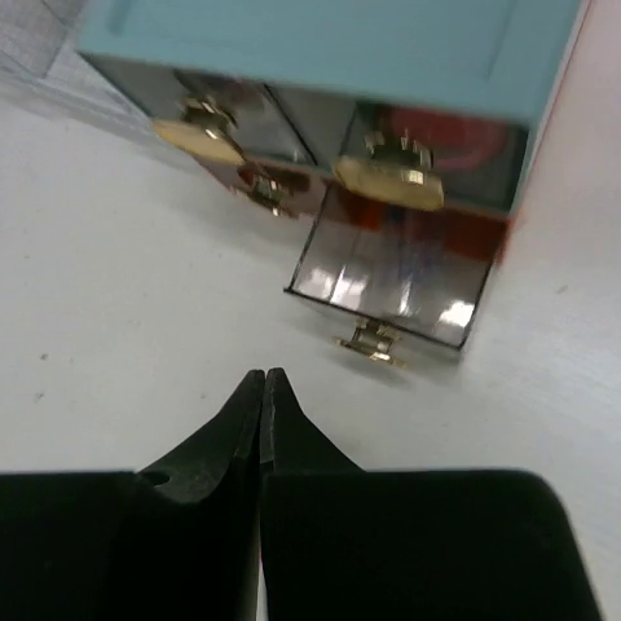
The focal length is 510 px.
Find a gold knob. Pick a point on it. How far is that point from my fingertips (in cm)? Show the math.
Where the fingertips would meet: at (268, 380), depth ≈ 14.9 cm
Gold knob: at (396, 175), depth ≈ 16.6 cm
Ahead = object depth - fingertip depth = 16.6 - 14.9 = 1.7 cm
Right of the fingertips ≈ 4.1 cm
Down from the fingertips ≈ -6.5 cm
Straight-line distance = sqrt(ahead^2 + right^2 + down^2) = sqrt(1.7^2 + 4.1^2 + (-6.5)^2) = 7.9 cm
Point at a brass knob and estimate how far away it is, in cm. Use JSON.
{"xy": [201, 132], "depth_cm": 19.3}
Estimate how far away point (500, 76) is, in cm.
13.5
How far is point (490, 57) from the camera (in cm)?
13.7
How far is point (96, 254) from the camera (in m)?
0.35
